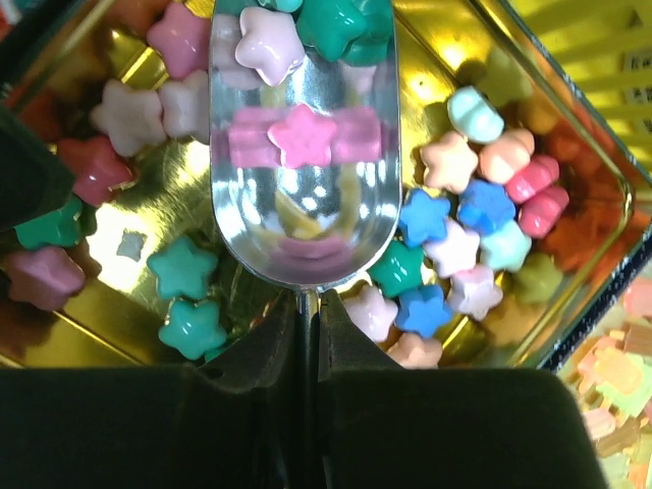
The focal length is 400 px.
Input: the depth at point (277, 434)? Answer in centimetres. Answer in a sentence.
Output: The camera is separated from point (277, 434) by 5.3cm.
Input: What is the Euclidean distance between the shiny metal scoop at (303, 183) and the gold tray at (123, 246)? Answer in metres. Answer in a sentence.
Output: The estimated distance from the gold tray at (123, 246) to the shiny metal scoop at (303, 183) is 0.075m.
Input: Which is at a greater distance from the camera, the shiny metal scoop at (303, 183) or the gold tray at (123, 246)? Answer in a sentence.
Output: In terms of distance to the camera, between the shiny metal scoop at (303, 183) and the gold tray at (123, 246) the larger belongs to the gold tray.
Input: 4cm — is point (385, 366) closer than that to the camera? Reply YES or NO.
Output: NO
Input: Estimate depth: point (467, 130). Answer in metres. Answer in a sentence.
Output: In this image, the depth of point (467, 130) is roughly 0.153m.
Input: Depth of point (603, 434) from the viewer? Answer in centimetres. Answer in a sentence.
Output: The camera sees point (603, 434) at a depth of 20.6cm.
